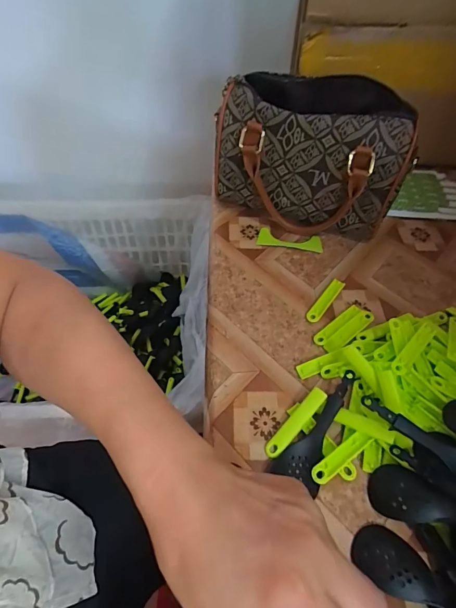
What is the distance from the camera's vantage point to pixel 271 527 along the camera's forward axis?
170 mm

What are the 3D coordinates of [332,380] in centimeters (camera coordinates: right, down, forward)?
(10.6, 7.8, 37.2)

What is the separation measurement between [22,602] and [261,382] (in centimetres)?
25.9

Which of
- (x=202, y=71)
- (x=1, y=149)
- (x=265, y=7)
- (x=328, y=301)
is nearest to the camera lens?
(x=328, y=301)

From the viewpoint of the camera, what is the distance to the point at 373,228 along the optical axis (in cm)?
48.0

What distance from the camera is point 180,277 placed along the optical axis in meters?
1.255

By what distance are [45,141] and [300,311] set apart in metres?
1.142

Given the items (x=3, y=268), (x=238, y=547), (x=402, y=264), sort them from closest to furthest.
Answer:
1. (x=238, y=547)
2. (x=3, y=268)
3. (x=402, y=264)

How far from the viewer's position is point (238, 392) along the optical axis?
35.8 cm

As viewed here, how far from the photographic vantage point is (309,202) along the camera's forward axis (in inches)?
18.82

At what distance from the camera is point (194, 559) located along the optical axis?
0.538 ft

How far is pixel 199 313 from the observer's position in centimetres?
79.1

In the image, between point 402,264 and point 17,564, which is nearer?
point 17,564

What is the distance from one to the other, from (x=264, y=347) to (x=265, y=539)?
9.28 inches

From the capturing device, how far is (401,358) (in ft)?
1.162

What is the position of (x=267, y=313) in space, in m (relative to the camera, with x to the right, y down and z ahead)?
(0.046, 0.011, 0.419)

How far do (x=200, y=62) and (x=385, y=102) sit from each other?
59.8 cm

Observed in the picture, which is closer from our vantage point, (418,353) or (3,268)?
(3,268)

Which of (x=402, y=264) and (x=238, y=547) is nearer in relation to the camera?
(x=238, y=547)

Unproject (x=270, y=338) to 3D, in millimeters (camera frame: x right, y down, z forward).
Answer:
(47, 38, 400)

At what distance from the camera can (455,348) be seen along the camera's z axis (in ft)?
1.187

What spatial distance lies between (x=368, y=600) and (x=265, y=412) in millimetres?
184

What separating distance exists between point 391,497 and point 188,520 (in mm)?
197
